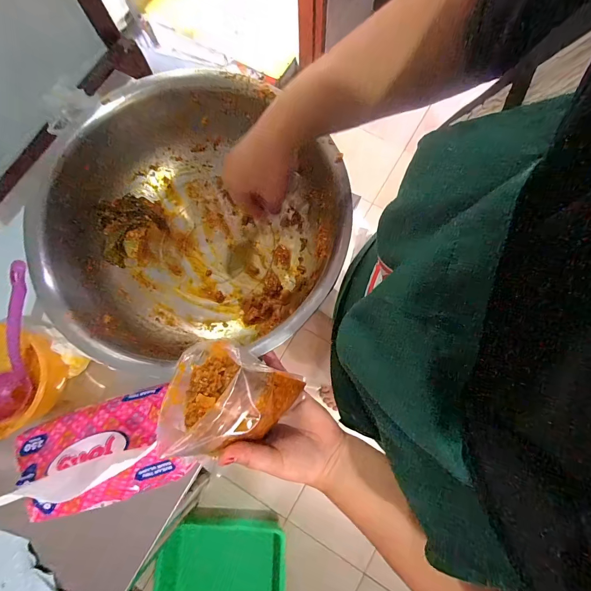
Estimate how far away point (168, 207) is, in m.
0.383
